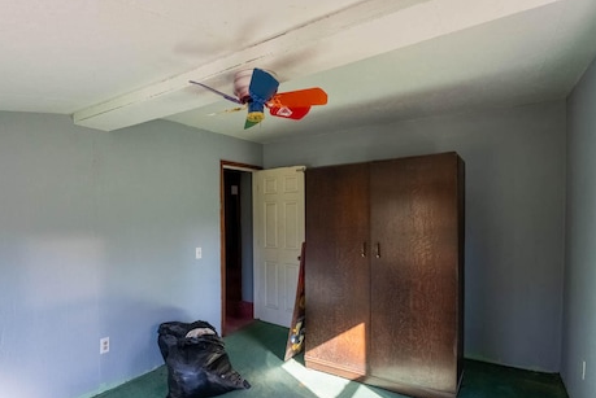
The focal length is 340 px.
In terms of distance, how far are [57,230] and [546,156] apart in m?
3.72

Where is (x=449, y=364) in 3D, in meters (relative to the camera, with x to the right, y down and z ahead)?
(1.03, 1.16, 2.42)

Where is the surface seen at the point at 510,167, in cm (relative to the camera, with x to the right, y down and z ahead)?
(172, -24, 310)

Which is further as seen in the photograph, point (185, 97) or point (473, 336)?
point (473, 336)

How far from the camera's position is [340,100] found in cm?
269

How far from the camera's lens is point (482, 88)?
261 cm

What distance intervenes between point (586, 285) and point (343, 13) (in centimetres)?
216

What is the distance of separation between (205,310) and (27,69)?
2563 millimetres

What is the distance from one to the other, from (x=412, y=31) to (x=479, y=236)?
240 cm

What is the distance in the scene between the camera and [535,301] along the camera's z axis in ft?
9.80

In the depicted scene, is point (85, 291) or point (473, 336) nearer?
point (85, 291)

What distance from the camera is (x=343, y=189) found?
2830mm

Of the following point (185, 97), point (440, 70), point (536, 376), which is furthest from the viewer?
point (536, 376)

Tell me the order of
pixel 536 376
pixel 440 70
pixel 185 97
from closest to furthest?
1. pixel 185 97
2. pixel 440 70
3. pixel 536 376

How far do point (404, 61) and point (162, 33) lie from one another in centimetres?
135

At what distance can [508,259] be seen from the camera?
10.1ft

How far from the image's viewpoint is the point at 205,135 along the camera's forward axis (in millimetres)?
3402

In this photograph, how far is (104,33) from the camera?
1.13m

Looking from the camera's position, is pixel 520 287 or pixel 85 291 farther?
pixel 520 287

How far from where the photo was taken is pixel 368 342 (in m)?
2.68

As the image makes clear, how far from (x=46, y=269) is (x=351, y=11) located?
7.52 feet

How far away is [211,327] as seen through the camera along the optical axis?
2874 millimetres

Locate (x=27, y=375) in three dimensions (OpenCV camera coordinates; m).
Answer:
(-1.74, 1.14, 1.89)
